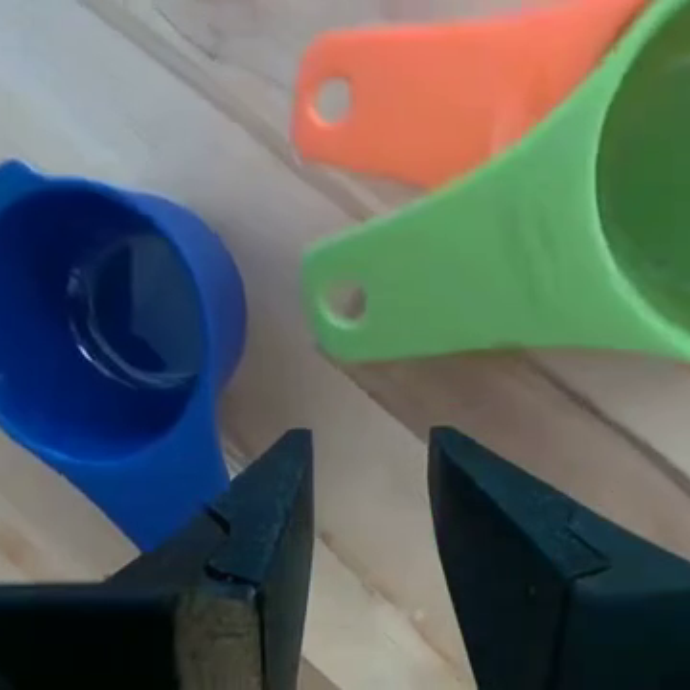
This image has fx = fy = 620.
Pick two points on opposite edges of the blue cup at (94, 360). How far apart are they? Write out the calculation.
Actual size ~ 7.9 cm
Edges: (66, 476), (136, 192)
Apparent size = sqrt((136 - 66)**2 + (476 - 192)**2) = 292 px
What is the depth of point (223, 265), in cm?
17.5
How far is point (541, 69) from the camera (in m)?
0.119
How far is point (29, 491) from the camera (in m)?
0.232
